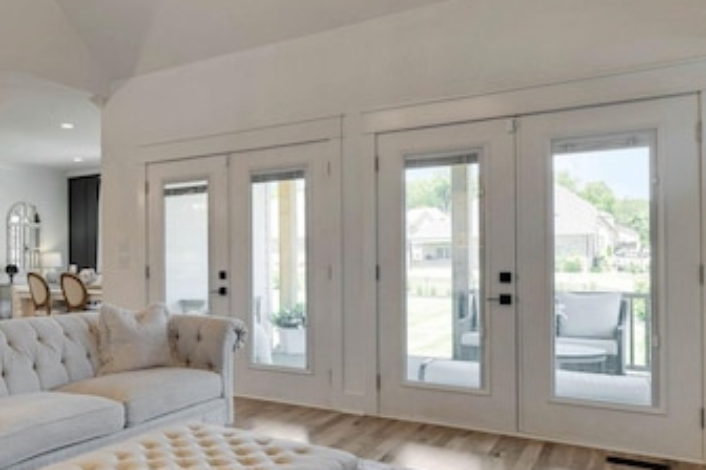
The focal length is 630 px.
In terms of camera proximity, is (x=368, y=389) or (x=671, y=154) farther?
(x=368, y=389)

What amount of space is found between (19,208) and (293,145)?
613cm

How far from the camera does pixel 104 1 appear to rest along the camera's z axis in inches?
194

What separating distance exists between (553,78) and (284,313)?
254cm

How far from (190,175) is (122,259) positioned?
43.9 inches

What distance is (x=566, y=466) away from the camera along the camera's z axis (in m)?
3.72

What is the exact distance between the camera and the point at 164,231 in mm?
5545

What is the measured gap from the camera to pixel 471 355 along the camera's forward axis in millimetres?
4445

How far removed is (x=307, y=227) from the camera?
16.3 ft

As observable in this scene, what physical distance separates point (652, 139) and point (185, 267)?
358 cm

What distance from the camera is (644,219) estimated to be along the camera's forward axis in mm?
4071

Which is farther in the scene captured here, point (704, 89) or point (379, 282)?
point (379, 282)

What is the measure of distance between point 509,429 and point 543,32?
8.34 feet

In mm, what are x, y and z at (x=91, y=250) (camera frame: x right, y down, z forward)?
(-4227, 254, 9523)

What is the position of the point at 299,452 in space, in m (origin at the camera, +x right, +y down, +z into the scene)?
(-0.21, 0.81, 2.31)

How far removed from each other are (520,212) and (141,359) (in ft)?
8.46

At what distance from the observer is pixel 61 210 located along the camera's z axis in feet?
32.0

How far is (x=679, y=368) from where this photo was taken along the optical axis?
13.0ft

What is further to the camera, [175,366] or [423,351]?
[423,351]

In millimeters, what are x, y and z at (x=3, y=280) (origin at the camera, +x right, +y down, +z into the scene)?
(-5253, 678, 8608)

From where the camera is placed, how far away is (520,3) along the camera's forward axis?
14.3 feet
